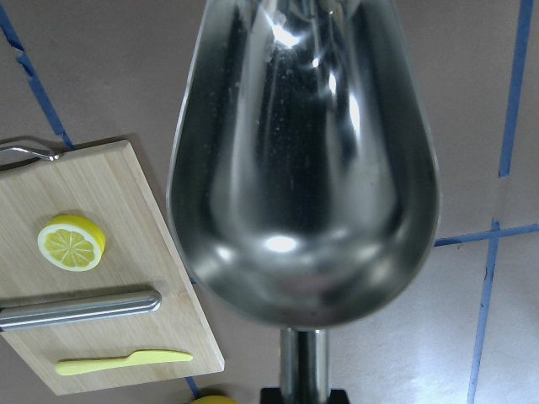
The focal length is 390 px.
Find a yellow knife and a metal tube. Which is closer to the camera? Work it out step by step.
Yellow knife: at (68, 366), depth ≈ 48.7 cm
Metal tube: at (304, 348), depth ≈ 12.3 cm
Compare the depths: 12.3 < 48.7
Closer to the camera: metal tube
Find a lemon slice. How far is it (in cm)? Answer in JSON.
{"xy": [70, 240], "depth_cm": 37.1}
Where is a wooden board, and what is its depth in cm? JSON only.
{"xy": [96, 183], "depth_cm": 35.6}
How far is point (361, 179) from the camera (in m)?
0.157
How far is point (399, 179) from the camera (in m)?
0.157
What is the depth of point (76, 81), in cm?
32.1
